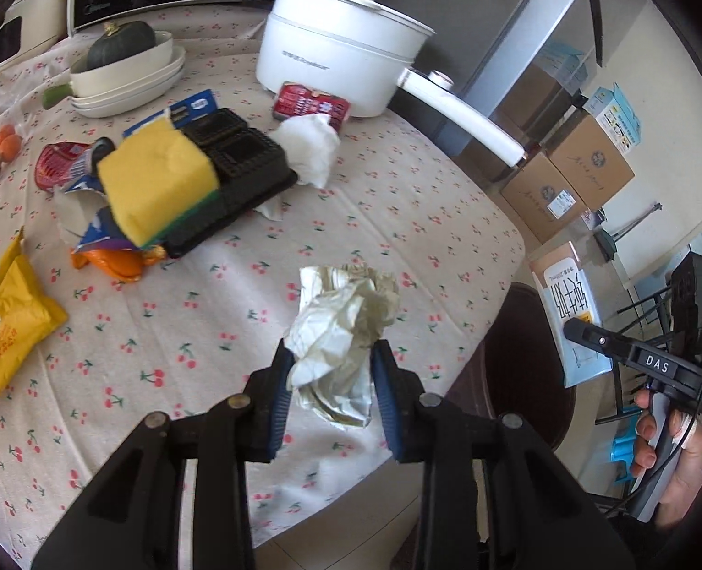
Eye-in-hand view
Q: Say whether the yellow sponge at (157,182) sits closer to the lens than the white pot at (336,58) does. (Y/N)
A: Y
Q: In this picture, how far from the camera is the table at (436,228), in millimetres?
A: Maybe 295 mm.
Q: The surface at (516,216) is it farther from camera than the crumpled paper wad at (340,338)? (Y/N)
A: Y
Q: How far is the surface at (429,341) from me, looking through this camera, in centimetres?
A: Looks like 21.4 cm.
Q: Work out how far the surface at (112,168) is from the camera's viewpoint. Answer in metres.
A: It's 0.117 m away.
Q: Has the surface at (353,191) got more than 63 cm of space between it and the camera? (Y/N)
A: N
